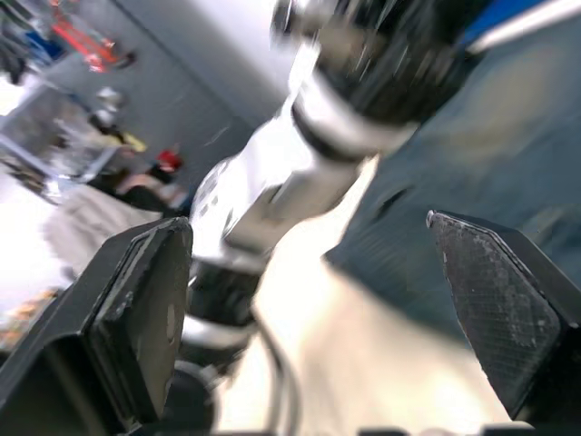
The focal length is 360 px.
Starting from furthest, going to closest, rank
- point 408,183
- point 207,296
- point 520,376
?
point 408,183, point 207,296, point 520,376

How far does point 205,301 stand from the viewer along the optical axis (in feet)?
0.718

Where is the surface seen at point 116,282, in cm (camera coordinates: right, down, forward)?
(-3.1, 1.2, 6.3)

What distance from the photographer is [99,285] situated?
0.202 ft

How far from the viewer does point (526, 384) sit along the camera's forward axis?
0.210ft

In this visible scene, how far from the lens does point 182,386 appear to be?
0.204 meters

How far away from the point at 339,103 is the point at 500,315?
113mm

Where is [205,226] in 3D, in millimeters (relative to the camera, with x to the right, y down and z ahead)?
(-54, 7, 229)

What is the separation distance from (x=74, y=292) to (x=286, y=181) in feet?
0.461

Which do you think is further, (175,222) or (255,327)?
(255,327)

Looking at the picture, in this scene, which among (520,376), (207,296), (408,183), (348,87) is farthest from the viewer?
(408,183)

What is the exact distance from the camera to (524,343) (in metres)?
0.064

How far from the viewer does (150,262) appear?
0.222 ft

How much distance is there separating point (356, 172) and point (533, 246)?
13.1 cm

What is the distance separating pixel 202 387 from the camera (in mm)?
209

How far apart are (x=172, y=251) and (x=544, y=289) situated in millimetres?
73

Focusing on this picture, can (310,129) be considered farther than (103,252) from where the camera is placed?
Yes

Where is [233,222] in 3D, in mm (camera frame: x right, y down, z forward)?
(-33, 4, 215)

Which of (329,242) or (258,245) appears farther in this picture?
(329,242)

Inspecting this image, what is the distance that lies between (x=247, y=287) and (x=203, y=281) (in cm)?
2.8

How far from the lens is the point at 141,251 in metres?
0.071

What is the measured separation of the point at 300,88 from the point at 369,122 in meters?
0.037

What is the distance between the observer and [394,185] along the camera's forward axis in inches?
17.82
